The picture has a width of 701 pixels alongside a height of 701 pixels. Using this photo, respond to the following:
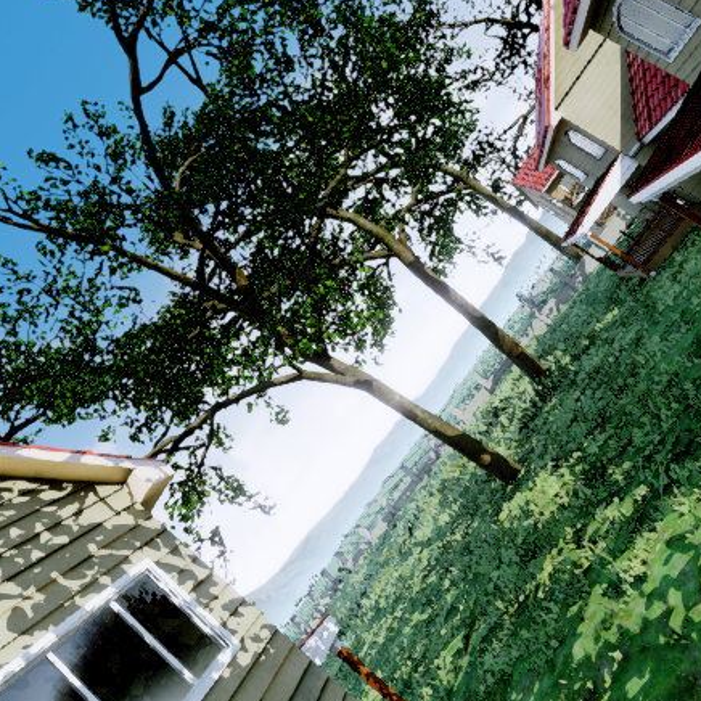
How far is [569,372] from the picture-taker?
1978 centimetres

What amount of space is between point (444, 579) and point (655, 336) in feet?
33.2

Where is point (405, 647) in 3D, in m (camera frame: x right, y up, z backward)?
(1.70, -8.87, -15.91)

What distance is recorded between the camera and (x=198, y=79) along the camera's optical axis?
2299 centimetres

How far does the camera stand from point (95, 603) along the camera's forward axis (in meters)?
5.11

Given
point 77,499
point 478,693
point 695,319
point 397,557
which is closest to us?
point 77,499

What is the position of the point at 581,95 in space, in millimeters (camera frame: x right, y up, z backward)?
(8450, 9340, -18196)

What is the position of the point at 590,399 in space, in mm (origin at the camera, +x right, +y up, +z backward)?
(7309, -1443, -15552)

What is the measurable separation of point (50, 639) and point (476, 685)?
331 inches

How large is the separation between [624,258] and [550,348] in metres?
8.49

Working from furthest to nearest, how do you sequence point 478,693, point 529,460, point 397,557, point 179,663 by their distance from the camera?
point 397,557 → point 529,460 → point 478,693 → point 179,663

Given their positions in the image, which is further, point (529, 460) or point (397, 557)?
point (397, 557)

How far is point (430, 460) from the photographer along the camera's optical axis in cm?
4134

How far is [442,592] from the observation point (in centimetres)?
1644

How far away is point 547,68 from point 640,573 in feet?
57.4

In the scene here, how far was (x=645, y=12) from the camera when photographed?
32.9ft

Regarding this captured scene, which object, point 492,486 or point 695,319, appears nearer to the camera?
point 695,319

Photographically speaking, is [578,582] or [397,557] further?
[397,557]

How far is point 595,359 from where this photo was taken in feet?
59.7

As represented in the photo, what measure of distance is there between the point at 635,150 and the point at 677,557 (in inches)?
617

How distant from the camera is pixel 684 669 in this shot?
591 centimetres

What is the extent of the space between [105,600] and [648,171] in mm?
10637

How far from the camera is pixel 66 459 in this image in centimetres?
600
